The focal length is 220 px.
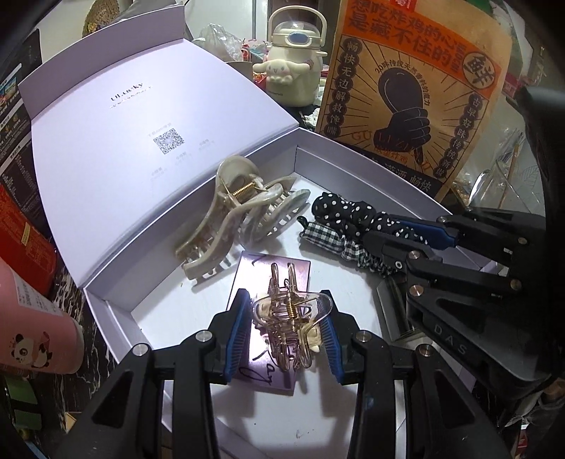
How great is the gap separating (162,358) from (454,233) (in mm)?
170

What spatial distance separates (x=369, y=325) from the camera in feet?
0.468

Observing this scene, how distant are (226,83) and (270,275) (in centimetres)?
18.3

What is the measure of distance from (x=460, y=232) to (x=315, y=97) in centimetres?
33.5

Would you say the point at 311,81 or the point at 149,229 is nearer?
the point at 149,229

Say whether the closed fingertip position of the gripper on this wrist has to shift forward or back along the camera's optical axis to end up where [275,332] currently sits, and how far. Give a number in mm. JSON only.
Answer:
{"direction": "back", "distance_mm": 29}

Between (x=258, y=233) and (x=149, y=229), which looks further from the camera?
(x=258, y=233)

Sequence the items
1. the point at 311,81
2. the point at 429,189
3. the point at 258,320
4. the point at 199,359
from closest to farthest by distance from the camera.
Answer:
1. the point at 199,359
2. the point at 258,320
3. the point at 429,189
4. the point at 311,81

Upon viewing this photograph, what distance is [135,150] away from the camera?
0.121m

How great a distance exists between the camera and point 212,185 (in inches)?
5.67

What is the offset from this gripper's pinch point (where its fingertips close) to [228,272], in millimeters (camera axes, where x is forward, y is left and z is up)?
(30, 41, 9)

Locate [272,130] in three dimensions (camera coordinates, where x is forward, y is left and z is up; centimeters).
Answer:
(17.0, 0.8, 9.4)

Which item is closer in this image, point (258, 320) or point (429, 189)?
point (258, 320)

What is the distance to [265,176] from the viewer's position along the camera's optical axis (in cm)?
19.0

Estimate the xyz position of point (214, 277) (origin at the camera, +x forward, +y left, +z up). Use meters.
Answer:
(0.158, 0.052, -0.029)

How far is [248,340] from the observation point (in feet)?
0.391

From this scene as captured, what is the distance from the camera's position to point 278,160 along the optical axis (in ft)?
0.630

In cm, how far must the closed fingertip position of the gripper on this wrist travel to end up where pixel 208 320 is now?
5.7

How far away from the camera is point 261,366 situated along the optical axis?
113 mm

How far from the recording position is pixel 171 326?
135 mm

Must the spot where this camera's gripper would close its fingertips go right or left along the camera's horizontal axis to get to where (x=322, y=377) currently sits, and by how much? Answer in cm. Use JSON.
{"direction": "right", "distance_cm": 2.7}

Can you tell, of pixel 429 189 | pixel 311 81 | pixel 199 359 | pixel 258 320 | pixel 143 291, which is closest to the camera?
pixel 199 359

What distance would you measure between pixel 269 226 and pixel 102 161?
142 mm

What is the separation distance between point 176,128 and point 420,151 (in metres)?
0.209

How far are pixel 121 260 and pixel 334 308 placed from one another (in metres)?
0.129

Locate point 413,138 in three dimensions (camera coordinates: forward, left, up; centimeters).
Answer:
(15.2, -11.7, 8.9)

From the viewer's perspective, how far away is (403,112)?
0.455 ft
